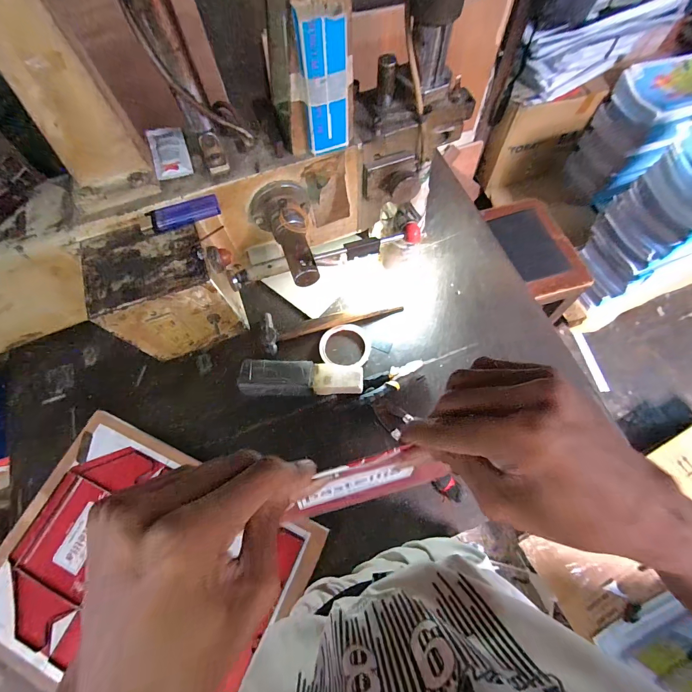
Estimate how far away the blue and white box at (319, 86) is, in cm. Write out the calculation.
Edges: (318, 0), (320, 155)
Real span ≈ 14.3 cm
Span in pixels = √((320 - 318)² + (155 - 0)²) = 155 px
Focal length ≈ 340 px
Depth = focal length × real span / span in pixels = 340 × 14.3 / 155 = 31.4 cm
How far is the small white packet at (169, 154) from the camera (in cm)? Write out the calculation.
Edges: (163, 128), (176, 179)
Real span ≈ 5.7 cm
Span in pixels = √((176 - 163)² + (179 - 128)²) = 53 px
Depth = focal length × real span / span in pixels = 340 × 5.7 / 53 = 36.6 cm
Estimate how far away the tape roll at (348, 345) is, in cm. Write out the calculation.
Edges: (318, 345), (371, 345)
Real span ≈ 9.7 cm
Span in pixels = 371 - 318 = 53 px
Depth = focal length × real span / span in pixels = 340 × 9.7 / 53 = 62.2 cm
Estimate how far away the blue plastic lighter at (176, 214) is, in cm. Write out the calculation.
Edges: (140, 227), (219, 203)
Real span ≈ 8.4 cm
Span in pixels = √((219 - 140)² + (227 - 203)²) = 83 px
Depth = focal length × real span / span in pixels = 340 × 8.4 / 83 = 34.4 cm
